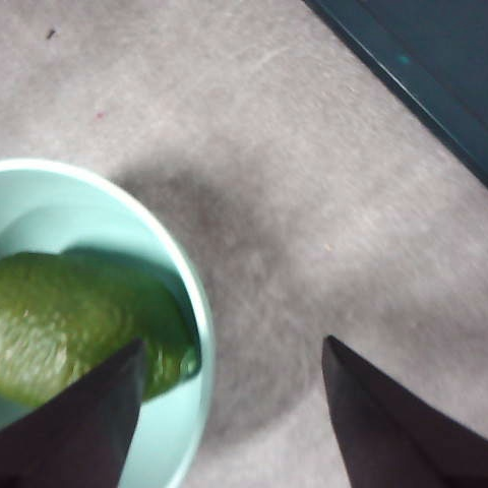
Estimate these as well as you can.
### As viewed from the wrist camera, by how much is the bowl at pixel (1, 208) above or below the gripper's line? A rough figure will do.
Moving 25mm up aligns it.

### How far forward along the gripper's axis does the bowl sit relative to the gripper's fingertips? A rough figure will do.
About 51mm, forward only.

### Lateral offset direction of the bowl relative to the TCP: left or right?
Left for the bowl.

